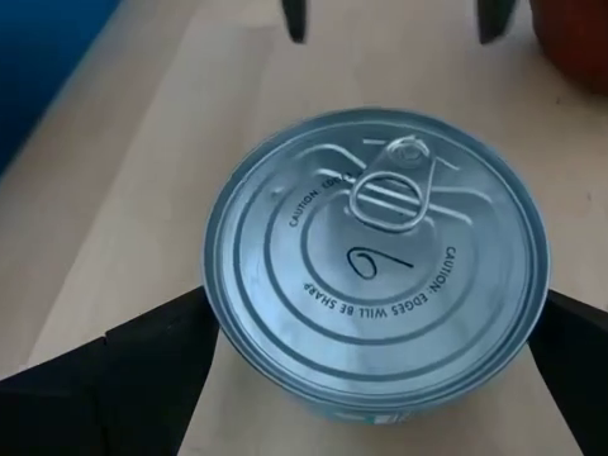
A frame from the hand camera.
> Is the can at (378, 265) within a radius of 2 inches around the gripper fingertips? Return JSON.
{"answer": true}
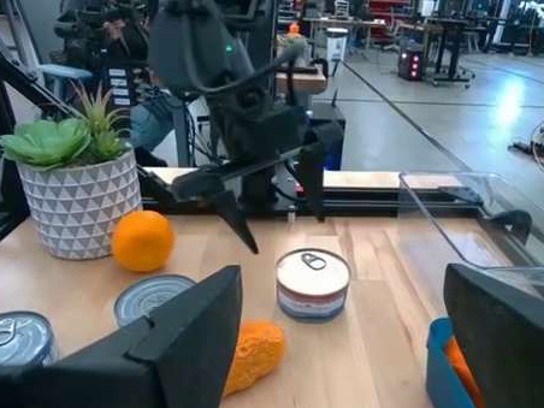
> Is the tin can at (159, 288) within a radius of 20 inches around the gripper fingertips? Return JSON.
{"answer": true}
